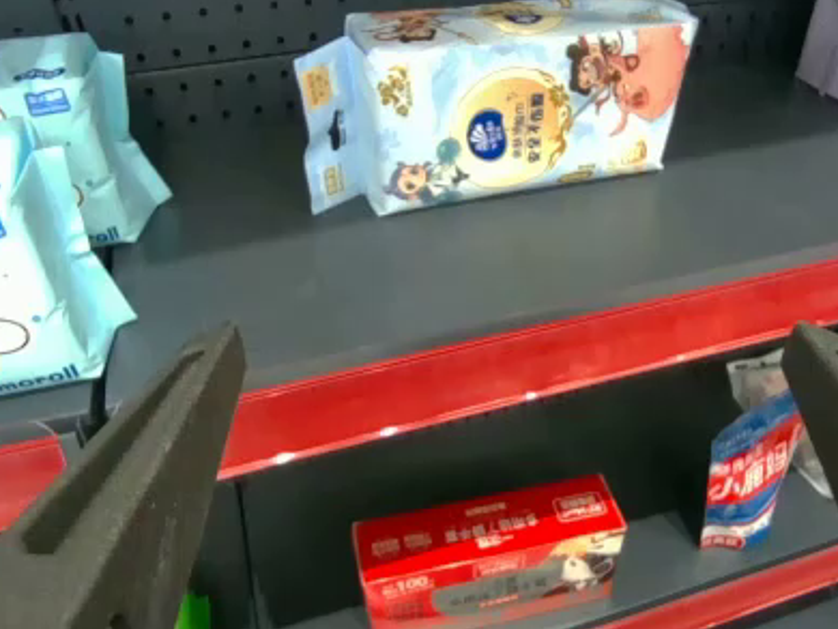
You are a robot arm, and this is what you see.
### How long is the red box, measured along its longest visible side in centimetres? Use a full sentence.
The object referred to as the red box is roughly 23.2 cm long.

